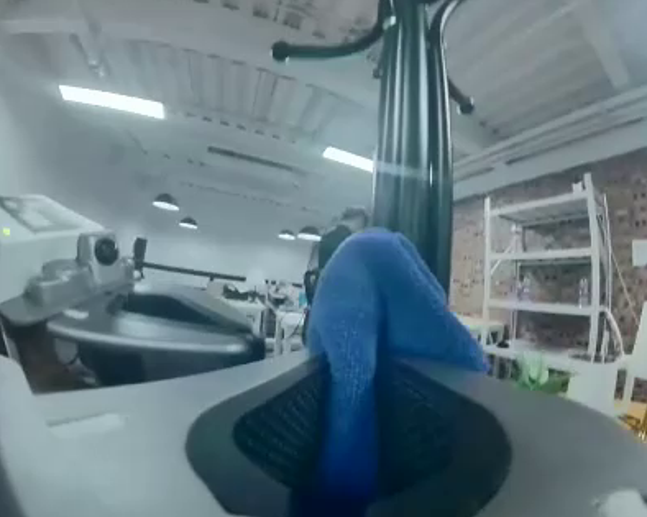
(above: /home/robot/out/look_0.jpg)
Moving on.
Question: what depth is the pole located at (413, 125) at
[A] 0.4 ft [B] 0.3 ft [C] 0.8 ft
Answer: A

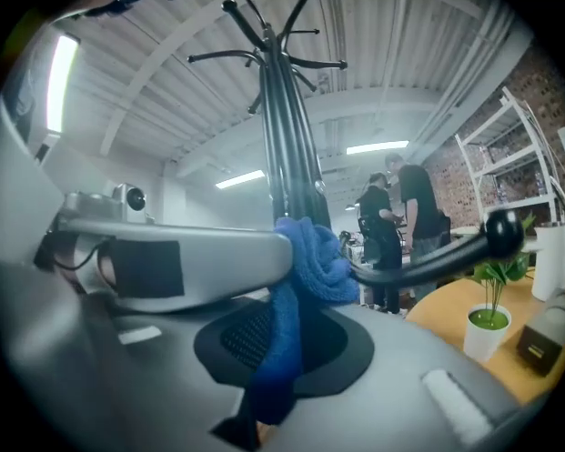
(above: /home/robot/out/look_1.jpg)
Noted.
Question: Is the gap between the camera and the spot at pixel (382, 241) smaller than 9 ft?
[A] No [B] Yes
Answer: B

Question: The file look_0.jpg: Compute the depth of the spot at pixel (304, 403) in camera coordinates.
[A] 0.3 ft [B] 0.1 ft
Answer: A

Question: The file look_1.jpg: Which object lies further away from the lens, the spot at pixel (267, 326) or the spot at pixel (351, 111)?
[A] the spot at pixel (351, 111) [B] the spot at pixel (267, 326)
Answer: A

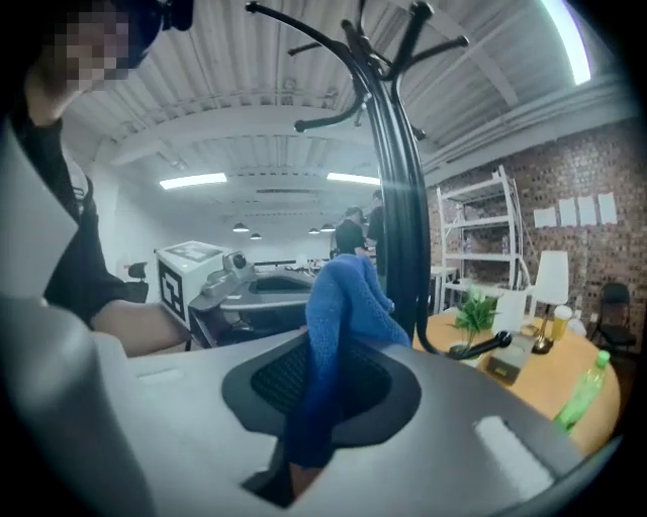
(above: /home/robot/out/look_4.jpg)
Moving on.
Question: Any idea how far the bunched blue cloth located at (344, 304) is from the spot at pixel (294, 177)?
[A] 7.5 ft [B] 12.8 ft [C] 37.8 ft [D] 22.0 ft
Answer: B

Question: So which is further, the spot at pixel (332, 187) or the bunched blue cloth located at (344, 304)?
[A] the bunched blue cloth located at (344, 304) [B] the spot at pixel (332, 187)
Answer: B

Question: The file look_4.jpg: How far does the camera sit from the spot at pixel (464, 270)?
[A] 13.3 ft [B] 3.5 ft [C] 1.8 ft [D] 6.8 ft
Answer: D

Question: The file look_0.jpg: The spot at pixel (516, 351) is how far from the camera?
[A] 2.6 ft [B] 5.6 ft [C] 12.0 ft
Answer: B

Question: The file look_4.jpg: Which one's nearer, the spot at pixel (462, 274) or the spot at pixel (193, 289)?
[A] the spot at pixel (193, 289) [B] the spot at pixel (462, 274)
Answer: A

